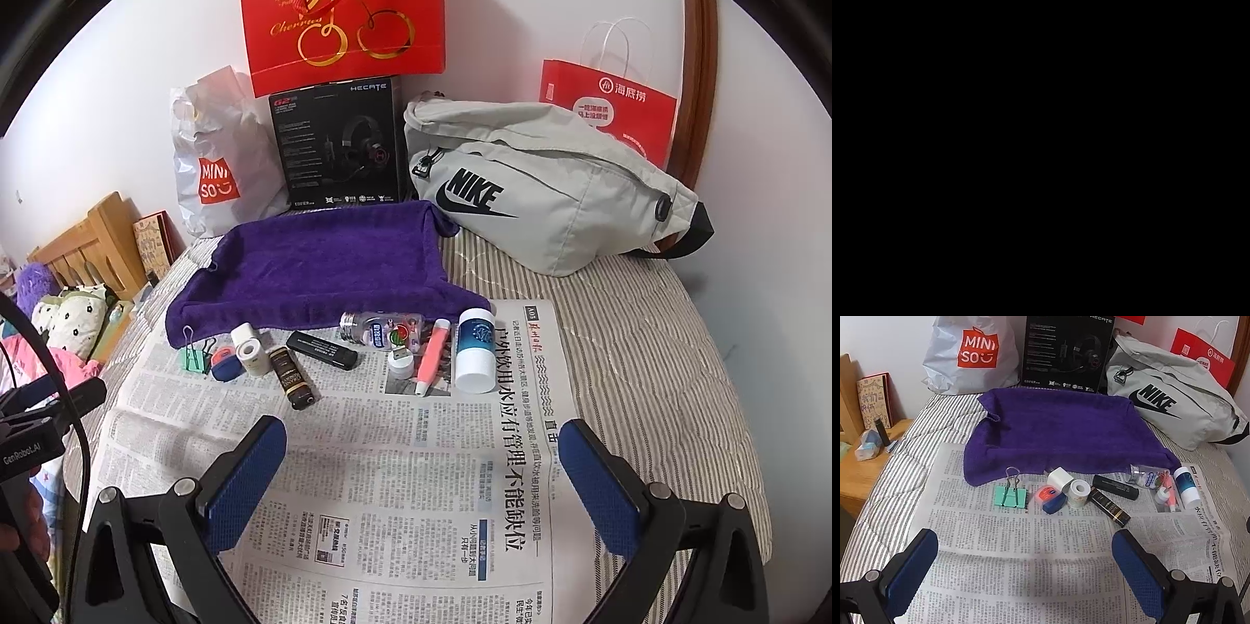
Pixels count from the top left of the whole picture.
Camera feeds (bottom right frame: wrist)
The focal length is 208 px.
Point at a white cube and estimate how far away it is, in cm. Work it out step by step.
Pixel: (1060, 478)
Edge pixels: (1050, 472), (1068, 485)
Size in the image = √((1068 - 1050)² + (485 - 472)²) = 22 px
True size ≈ 3.1 cm
Depth = focal length × true size / size in the image = 208 × 3.1 / 22 = 29.3 cm
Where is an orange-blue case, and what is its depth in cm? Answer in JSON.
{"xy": [1051, 500], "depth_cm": 26.9}
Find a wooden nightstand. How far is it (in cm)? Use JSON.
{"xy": [860, 469], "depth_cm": 51.5}
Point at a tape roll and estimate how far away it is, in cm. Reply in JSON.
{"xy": [1079, 493], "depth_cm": 26.8}
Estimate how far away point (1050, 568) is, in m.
0.213
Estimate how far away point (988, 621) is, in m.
0.175
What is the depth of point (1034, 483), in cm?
31.1
